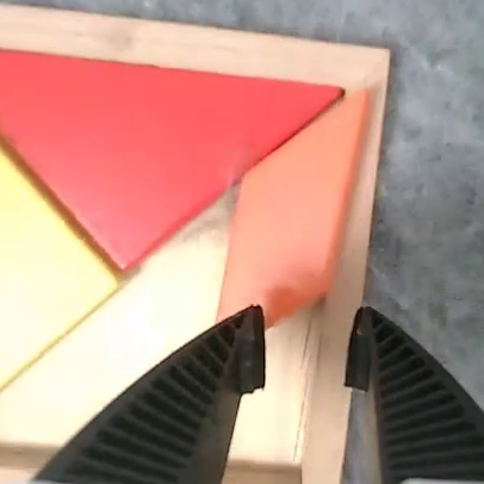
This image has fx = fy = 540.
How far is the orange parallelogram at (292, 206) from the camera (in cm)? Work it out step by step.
Actual span ≈ 2.7 cm
Endpoints: (240, 194), (345, 218)
Span in the image = √((345 - 240)² + (218 - 194)²) = 108 px
Distance = focal length × actual span / span in the image = 540 × 2.7 / 108 = 13.5 cm
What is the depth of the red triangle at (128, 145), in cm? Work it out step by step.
Actual span ≈ 4.9 cm
Endpoints: (115, 265), (137, 64)
Span in the image = √((137 - 115)² + (265 - 64)²) = 202 px
Distance = focal length × actual span / span in the image = 540 × 4.9 / 202 = 13.1 cm
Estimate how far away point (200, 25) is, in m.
0.137
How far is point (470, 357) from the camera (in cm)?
15.0
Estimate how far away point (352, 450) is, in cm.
15.3
